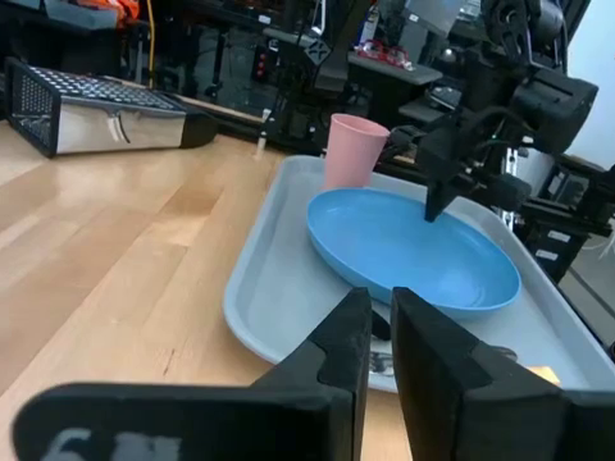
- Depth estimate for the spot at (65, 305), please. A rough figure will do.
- ~30 cm
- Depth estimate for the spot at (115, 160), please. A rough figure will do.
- ~54 cm
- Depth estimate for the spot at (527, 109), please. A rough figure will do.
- ~42 cm
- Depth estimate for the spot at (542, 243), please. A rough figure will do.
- ~80 cm
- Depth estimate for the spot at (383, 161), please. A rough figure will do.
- ~78 cm
